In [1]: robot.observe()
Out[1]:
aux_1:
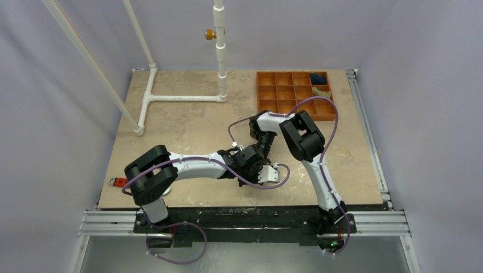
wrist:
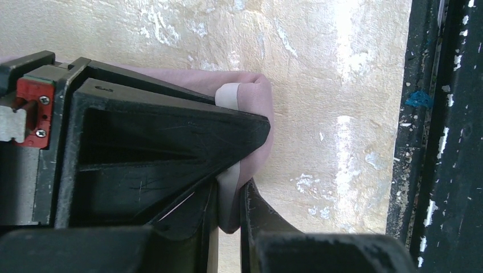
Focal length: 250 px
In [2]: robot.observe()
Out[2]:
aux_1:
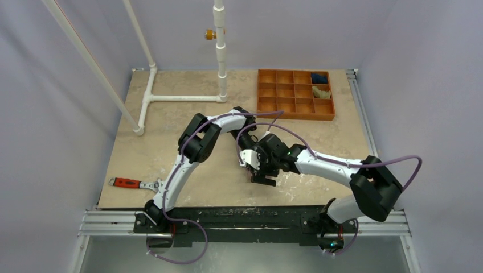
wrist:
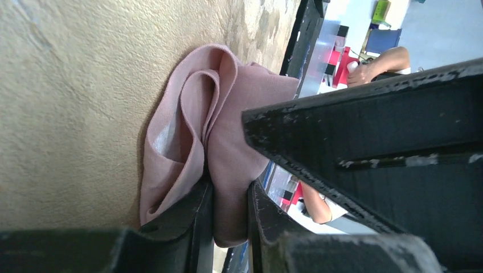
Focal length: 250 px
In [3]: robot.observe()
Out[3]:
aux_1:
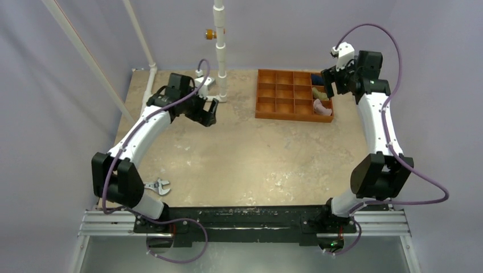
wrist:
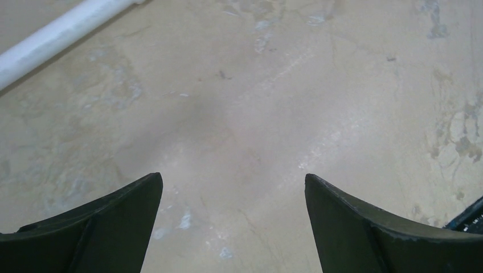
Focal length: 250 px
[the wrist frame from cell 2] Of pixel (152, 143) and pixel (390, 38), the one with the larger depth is pixel (390, 38).
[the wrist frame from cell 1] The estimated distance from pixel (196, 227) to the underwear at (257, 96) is 3.0 in.
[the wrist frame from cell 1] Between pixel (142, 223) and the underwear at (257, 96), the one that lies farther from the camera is the underwear at (257, 96).
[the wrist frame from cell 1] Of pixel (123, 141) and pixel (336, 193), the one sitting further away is pixel (336, 193).
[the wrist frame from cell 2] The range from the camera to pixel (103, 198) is 3.1 in.
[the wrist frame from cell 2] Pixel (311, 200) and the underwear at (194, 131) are 35.9 in apart.
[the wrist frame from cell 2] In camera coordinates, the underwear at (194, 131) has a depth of 4.0 in.
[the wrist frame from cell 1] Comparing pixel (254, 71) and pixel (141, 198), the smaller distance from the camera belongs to pixel (141, 198).
